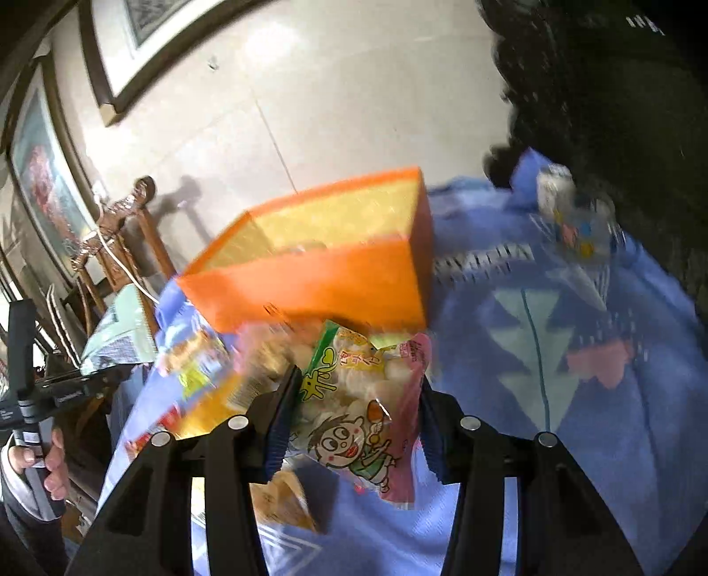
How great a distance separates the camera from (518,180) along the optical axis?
35.2 cm

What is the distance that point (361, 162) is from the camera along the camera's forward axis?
480 millimetres

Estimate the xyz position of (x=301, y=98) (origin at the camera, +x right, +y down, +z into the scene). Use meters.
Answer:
(-0.102, -0.379, 0.399)

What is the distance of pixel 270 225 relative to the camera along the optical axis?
0.487 meters

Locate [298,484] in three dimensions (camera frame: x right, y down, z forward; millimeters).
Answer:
(-42, 131, 161)

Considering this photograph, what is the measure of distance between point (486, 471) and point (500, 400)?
0.166 metres

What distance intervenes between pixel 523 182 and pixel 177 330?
2.252 feet

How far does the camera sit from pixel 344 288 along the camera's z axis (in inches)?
10.00

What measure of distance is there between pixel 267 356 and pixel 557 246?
37.0cm

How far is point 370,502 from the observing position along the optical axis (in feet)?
0.545

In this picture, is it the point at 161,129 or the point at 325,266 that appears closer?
the point at 325,266

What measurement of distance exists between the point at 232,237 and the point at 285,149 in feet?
0.686

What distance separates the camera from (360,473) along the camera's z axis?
0.269 ft

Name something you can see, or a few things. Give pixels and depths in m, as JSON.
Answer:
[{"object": "pink cartoon snack bag", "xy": [367, 417], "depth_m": 0.092}]

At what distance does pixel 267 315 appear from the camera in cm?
32.2

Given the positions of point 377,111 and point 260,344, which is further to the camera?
point 377,111

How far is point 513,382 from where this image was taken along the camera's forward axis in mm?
196

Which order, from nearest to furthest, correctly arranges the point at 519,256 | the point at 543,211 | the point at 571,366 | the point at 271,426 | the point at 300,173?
the point at 271,426
the point at 571,366
the point at 519,256
the point at 543,211
the point at 300,173
